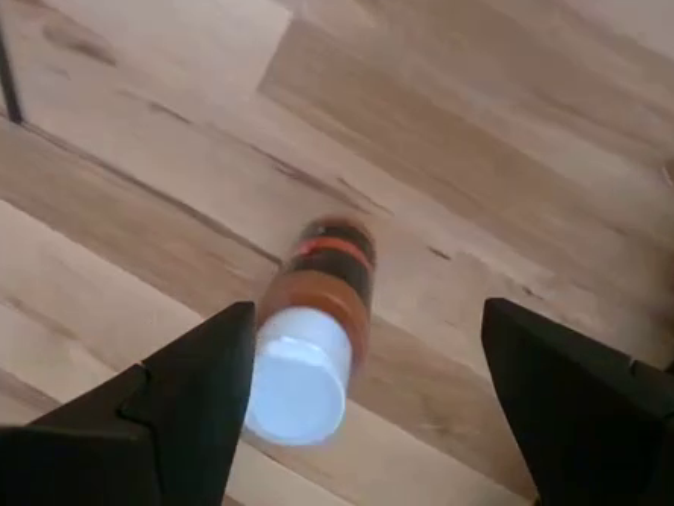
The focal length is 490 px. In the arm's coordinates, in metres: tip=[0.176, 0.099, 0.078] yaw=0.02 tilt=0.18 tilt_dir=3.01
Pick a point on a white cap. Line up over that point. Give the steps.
White cap: pixel (302, 354)
Where the gripper would land: (401, 203)
Offset right in the picture ≈ -0.018 m
Offset up in the picture ≈ -0.015 m
Picture right, in the arm's axes = (cos(yaw), sin(yaw)) = (cos(0.02), sin(0.02)) = (1.000, 0.020)
Picture up, in the arm's axes = (-sin(yaw), cos(yaw)) = (-0.020, 1.000)
Move = offset right × picture right + offset up × picture up = -0.018 × (1.000, 0.020) + (-0.015) × (-0.020, 1.000) = (-0.018, -0.015) m
Goal = tip + move = (0.176, 0.099) + (-0.018, -0.015) = (0.158, 0.084) m
Length of the move = √((-0.018)² + (-0.015)²) = 0.023 m
Lined up to begin with (within 0.02 m)? 0.023 ≥ 0.02, so no
